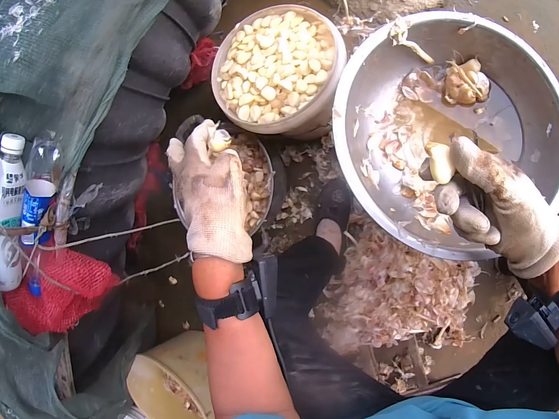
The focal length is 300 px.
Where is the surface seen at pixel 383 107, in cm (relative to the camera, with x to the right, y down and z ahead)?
(14.2, -14.9, 38.8)

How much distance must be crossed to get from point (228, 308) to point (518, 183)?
268 mm

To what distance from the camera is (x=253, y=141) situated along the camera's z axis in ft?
2.34

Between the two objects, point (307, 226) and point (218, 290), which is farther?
point (307, 226)

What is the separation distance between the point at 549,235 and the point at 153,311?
109.1cm

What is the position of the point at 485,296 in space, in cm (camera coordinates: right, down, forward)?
(52.4, 22.8, 60.9)

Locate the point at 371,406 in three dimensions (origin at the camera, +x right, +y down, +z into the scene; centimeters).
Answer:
(11.5, 28.2, 34.1)

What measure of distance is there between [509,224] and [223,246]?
23.5 cm

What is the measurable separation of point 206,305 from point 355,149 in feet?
0.80

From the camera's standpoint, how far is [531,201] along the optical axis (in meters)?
0.17

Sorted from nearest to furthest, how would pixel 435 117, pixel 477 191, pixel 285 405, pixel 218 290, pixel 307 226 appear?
pixel 477 191
pixel 218 290
pixel 285 405
pixel 435 117
pixel 307 226

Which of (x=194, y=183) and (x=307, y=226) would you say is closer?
(x=194, y=183)

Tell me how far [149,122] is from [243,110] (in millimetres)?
202

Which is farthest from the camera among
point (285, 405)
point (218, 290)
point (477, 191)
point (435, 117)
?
point (435, 117)

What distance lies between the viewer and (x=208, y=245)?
0.25m

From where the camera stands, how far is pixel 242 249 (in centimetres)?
25.6

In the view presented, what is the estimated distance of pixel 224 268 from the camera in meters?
0.25

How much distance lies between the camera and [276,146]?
30.17 inches

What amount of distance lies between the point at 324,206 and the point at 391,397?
447 mm

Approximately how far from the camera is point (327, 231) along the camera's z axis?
0.67 meters

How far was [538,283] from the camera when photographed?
19.4 centimetres

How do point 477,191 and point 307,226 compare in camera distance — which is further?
point 307,226

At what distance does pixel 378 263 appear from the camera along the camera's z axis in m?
0.61
